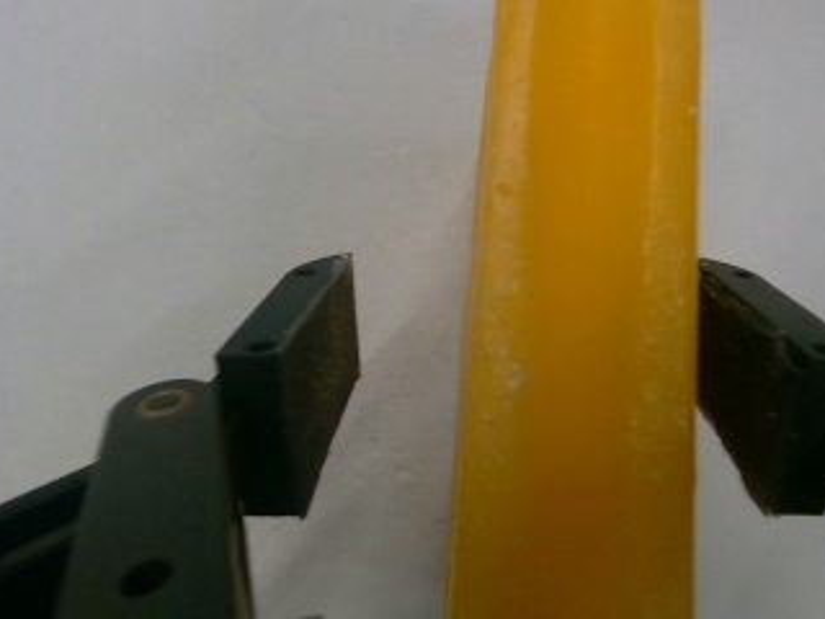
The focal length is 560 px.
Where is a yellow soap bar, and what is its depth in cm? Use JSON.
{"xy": [576, 475], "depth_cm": 6.6}
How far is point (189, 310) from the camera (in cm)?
13.6
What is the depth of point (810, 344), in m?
0.074
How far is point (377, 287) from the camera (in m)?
0.139
